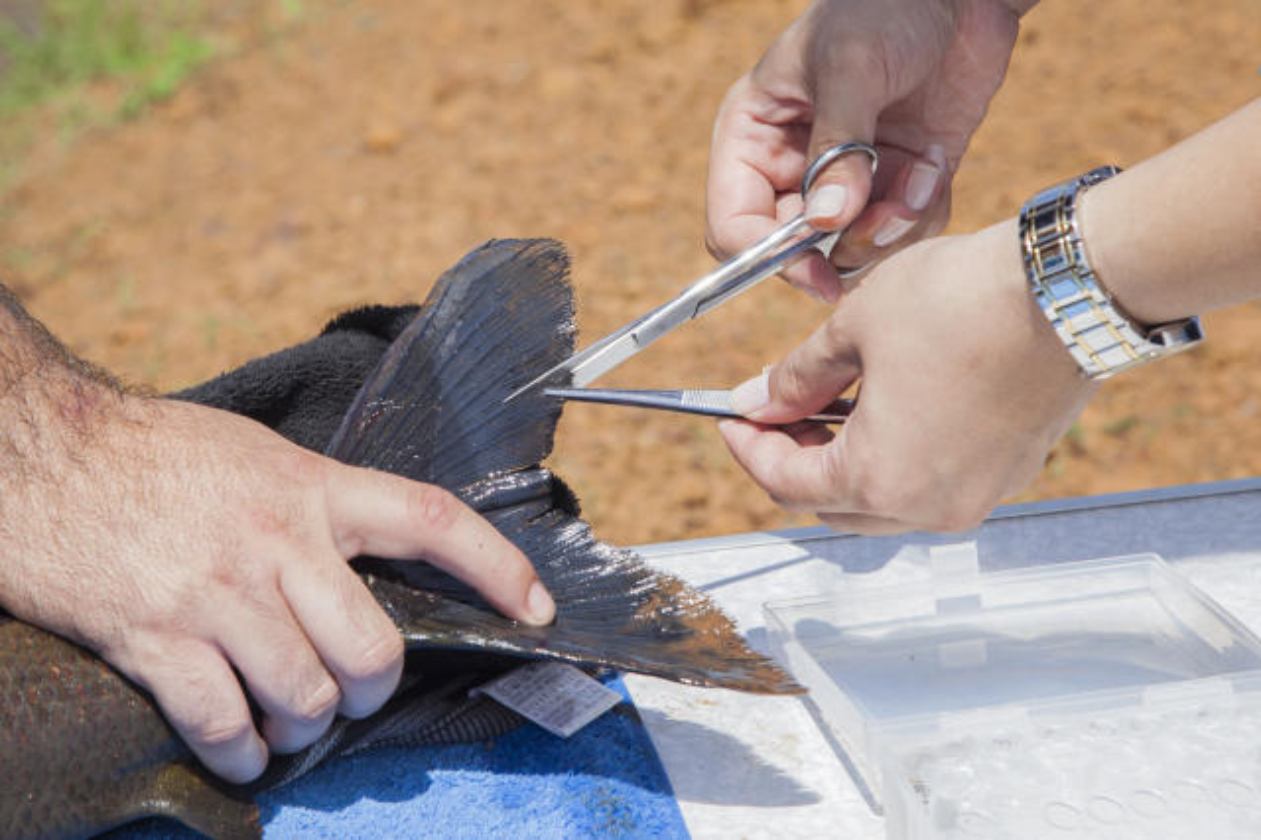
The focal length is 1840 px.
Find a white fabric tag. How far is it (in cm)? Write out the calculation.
Pixel: (552, 695)
Edges: (473, 689), (621, 700)
Apparent span = sqrt((621 - 473)^2 + (700 - 689)^2) = 148 px
Real span: about 4.9 cm
Depth = focal length * real span / apparent span = 1840 * 4.9 / 148 = 60.9 cm
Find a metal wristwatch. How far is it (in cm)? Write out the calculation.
Pixel: (1086, 290)
Edges: (1031, 200), (1133, 365)
Apparent span = sqrt((1133 - 1031)^2 + (365 - 200)^2) = 194 px
Real span: about 5.7 cm
Depth = focal length * real span / apparent span = 1840 * 5.7 / 194 = 54.1 cm
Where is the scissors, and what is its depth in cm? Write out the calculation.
Pixel: (706, 288)
Edges: (505, 399), (875, 166)
Apparent span = sqrt((875 - 505)^2 + (399 - 166)^2) = 437 px
Real span: about 15.8 cm
Depth = focal length * real span / apparent span = 1840 * 15.8 / 437 = 66.5 cm
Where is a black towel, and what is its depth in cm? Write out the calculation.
Pixel: (308, 375)
Edges: (172, 397), (418, 310)
Apparent span = sqrt((418 - 172)^2 + (397 - 310)^2) = 261 px
Real span: about 9.5 cm
Depth = focal length * real span / apparent span = 1840 * 9.5 / 261 = 67.0 cm
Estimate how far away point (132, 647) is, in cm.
55.6
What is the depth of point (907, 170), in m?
0.725
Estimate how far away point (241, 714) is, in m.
0.557
